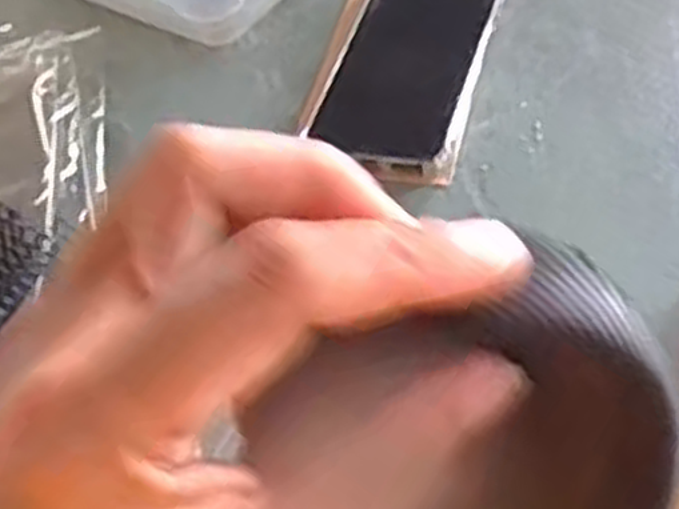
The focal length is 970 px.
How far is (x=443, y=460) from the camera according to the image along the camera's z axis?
17.4 centimetres

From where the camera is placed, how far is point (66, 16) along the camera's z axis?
654 mm

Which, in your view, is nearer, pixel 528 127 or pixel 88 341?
pixel 88 341

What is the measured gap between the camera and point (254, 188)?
0.167 metres

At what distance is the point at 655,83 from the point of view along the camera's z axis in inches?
20.30

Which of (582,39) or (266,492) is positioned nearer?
(266,492)

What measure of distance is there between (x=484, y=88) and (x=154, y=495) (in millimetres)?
415

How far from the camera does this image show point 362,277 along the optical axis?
152 millimetres

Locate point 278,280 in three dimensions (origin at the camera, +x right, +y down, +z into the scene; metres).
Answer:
(-0.009, 0.004, 0.147)

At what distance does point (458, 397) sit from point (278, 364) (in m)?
0.038

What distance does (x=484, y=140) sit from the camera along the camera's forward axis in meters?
0.510

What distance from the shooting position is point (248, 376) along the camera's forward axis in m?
0.151

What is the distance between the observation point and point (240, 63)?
0.586 m

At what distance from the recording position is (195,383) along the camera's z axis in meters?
0.147

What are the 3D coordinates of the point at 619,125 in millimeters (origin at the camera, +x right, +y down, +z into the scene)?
(149, -69, 501)

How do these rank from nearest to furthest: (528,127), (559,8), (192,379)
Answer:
(192,379) < (528,127) < (559,8)

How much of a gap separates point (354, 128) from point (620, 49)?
162mm

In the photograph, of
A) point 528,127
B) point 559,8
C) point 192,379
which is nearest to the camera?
point 192,379

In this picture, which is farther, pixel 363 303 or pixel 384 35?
pixel 384 35

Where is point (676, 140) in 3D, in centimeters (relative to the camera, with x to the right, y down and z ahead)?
(17.5, -5.9, 48.5)

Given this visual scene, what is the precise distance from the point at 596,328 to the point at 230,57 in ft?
1.487
